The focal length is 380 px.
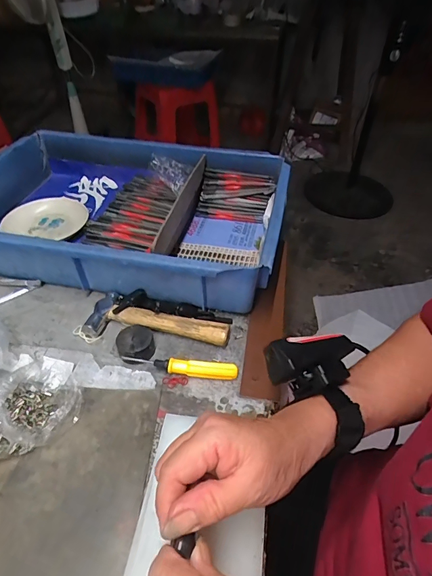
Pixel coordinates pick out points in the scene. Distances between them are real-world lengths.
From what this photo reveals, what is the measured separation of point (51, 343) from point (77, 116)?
2125 millimetres

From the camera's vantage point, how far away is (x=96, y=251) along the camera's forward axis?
0.402m

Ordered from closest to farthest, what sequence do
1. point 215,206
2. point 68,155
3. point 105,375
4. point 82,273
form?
point 105,375, point 82,273, point 215,206, point 68,155

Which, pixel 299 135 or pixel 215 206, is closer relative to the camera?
pixel 215 206

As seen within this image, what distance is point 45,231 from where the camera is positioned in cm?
56.2

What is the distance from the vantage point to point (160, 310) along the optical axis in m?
0.437

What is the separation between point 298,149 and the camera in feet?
8.584

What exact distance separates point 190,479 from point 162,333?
21.3cm

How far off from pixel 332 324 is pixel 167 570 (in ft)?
2.587

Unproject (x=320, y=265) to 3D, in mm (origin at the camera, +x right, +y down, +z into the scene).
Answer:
(437, -92, 1581)

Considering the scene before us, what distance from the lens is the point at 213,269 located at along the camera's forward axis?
0.384 meters

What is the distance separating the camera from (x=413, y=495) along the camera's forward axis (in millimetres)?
224

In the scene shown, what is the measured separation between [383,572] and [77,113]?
2.412 metres

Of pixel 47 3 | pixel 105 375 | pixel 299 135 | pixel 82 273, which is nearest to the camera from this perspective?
pixel 105 375

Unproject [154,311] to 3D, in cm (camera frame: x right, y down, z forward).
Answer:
(-7.1, 2.7, 43.1)

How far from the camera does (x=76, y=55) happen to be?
2.129m

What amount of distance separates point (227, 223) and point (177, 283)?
200mm

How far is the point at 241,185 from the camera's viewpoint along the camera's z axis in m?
0.608

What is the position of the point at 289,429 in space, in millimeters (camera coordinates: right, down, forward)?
(51, 97, 261)

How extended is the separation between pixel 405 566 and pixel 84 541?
217 mm

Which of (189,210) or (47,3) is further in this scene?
(47,3)

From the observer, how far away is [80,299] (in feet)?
1.524

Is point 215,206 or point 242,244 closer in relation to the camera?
point 242,244
